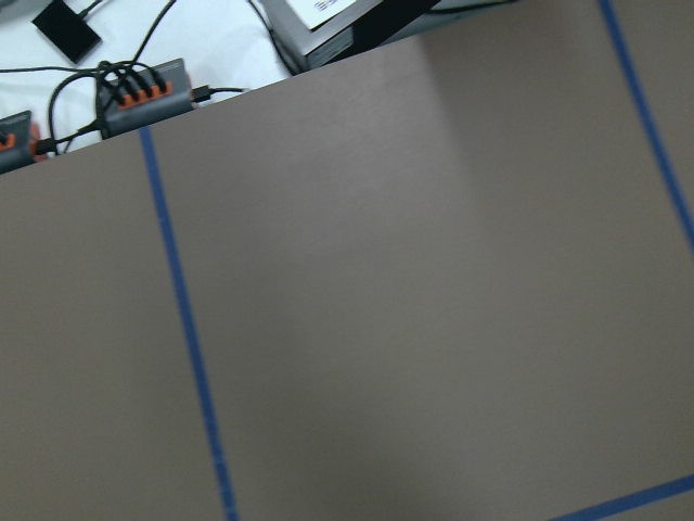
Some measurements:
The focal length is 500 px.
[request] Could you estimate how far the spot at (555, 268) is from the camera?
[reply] 39.2cm
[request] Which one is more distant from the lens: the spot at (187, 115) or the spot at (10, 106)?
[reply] The spot at (10, 106)
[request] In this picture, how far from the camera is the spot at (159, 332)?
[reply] 40.7cm
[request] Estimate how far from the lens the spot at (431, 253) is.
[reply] 40.1cm
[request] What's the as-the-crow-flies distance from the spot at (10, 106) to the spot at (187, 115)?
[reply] 25.9cm
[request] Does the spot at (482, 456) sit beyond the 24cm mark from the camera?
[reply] Yes
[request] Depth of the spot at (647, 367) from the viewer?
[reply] 37.8cm
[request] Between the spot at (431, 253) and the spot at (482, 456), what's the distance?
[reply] 15.8cm
